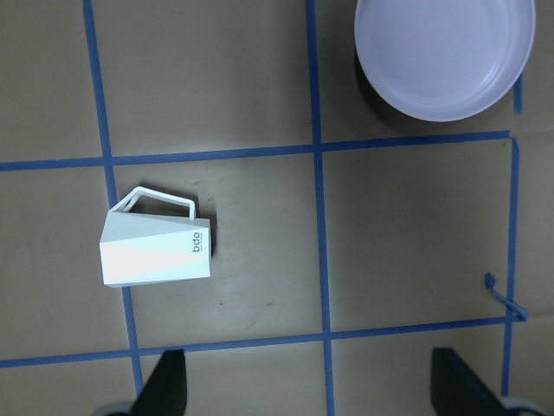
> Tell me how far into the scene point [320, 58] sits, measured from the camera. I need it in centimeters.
43.8 centimeters
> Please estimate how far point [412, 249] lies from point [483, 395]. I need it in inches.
15.4 inches
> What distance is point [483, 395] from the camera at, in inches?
4.4 inches
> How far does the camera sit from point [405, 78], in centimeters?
44.2 centimeters
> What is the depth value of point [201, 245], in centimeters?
40.3 centimeters
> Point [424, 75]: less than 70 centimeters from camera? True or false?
true
